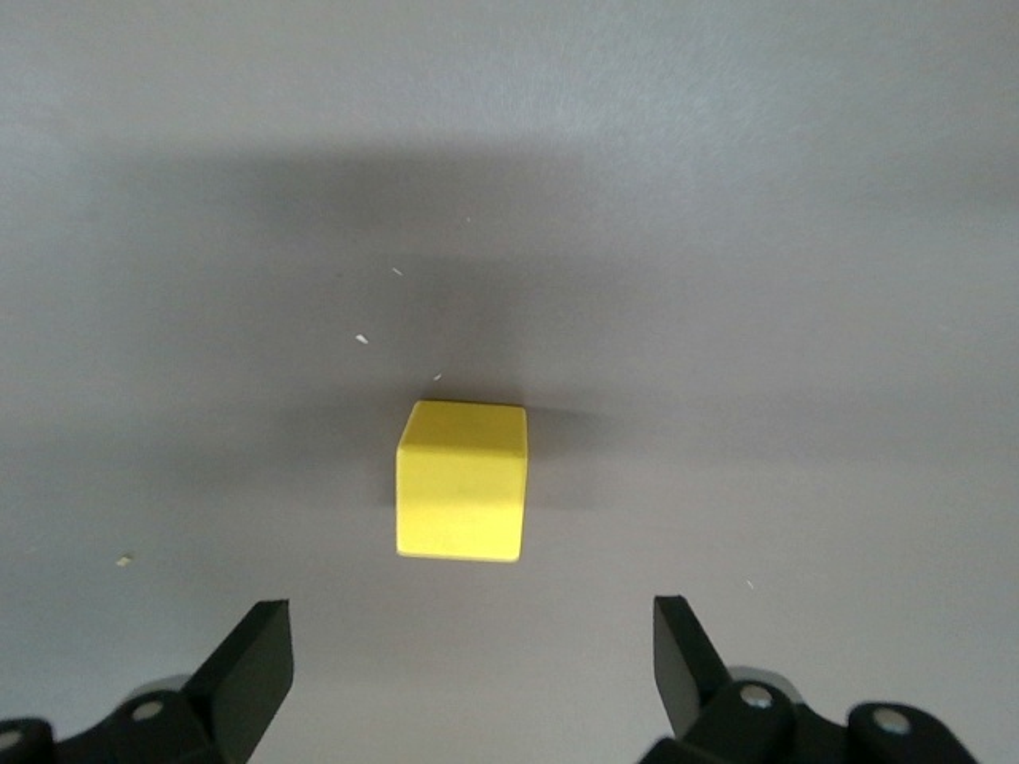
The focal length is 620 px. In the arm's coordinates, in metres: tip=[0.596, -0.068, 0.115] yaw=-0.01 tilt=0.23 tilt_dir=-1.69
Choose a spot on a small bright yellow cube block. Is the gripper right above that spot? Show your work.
Small bright yellow cube block: at (462, 454)
Spot straight below the gripper: (487, 478)
Gap right in the image ≈ -0.009 m
Gap up in the image ≈ 0.010 m
Image right, in the arm's axes = (cos(yaw), sin(yaw)) = (cos(-0.01), sin(-0.01)) = (1.000, -0.010)
Image up, in the arm's axes = (-sin(yaw), cos(yaw)) = (0.010, 1.000)
Move = gap right × image right + gap up × image up = -0.009 × (1.000, -0.010) + 0.010 × (0.010, 1.000) = (-0.009, 0.010) m
Goal = tip + move = (0.596, -0.068) + (-0.009, 0.010) = (0.587, -0.058) m
Length of the move = √((-0.009)² + 0.010²) = 0.013 m
Lined up (within 0.02 m)? 0.013 < 0.02, so yes
